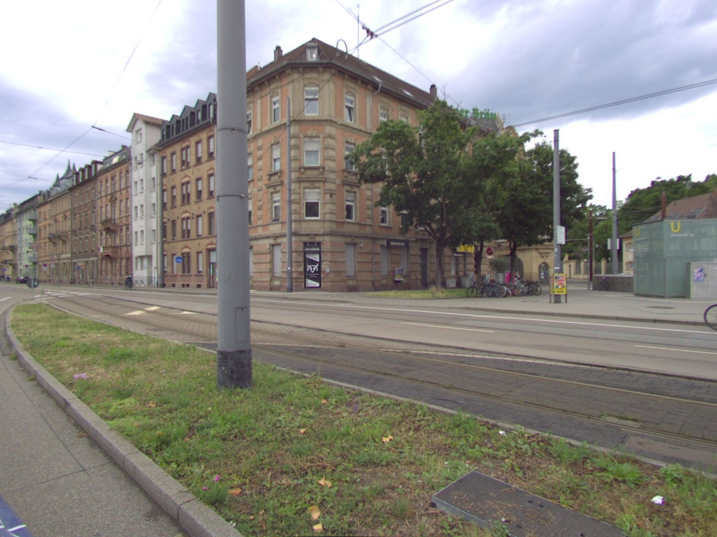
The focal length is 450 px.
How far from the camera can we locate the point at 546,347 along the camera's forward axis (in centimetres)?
909

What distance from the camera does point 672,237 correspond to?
80.2 ft

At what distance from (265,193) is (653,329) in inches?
1039

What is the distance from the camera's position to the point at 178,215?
141ft

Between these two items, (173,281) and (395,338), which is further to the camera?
(173,281)

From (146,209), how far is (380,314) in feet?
129

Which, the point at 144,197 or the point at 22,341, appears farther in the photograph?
the point at 144,197

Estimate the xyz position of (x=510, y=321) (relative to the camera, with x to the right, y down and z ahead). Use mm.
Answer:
(4698, 1601, 14194)

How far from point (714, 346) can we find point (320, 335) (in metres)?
8.13

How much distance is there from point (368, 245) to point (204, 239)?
1558cm

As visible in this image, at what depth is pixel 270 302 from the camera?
2486 cm

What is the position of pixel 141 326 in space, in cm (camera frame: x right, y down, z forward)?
(-644, 167, 1295)

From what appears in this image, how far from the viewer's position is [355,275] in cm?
3289

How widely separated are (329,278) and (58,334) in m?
21.1

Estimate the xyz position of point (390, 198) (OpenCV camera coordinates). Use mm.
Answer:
(1730, -3739, 24570)

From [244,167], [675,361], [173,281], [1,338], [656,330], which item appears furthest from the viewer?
[173,281]

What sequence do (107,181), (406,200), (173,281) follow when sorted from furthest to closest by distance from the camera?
(107,181) → (173,281) → (406,200)

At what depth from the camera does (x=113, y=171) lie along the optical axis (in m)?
55.0

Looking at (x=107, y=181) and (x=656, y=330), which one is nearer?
(x=656, y=330)

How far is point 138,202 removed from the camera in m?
48.3

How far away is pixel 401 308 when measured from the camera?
20434mm

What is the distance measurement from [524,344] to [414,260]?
28.8 meters

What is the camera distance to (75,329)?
438 inches
